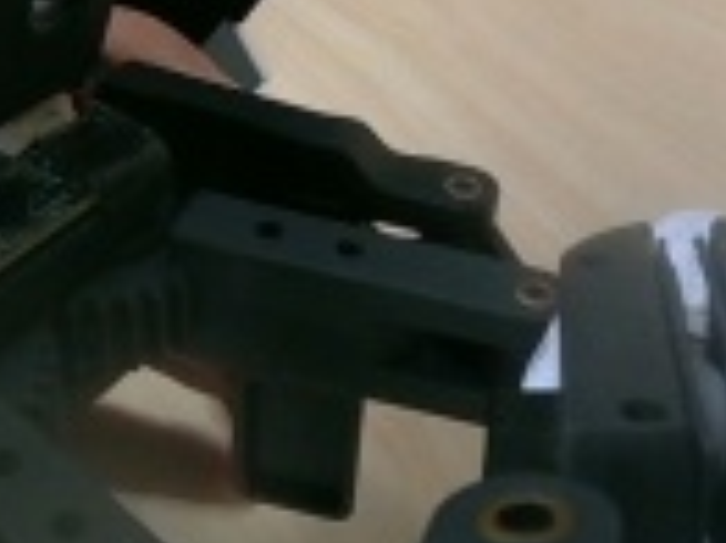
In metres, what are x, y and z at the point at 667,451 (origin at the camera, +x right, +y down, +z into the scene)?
(0.019, 0.011, 0.074)

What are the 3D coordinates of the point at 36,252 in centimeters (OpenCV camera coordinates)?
(-3.4, -0.2, 13.6)

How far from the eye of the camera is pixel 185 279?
0.150 meters

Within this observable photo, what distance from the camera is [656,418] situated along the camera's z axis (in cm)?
7.6

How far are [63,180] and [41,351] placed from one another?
0.064 feet

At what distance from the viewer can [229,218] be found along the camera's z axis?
0.154 m

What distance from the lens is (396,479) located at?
0.804 ft

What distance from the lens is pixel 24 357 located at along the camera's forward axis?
0.448ft

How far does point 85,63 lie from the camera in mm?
141

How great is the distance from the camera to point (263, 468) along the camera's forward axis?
6.75 inches

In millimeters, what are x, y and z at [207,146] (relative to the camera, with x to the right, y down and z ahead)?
(-20, -17, 172)

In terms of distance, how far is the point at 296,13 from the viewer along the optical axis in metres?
0.376

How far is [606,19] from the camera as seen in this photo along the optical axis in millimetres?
262
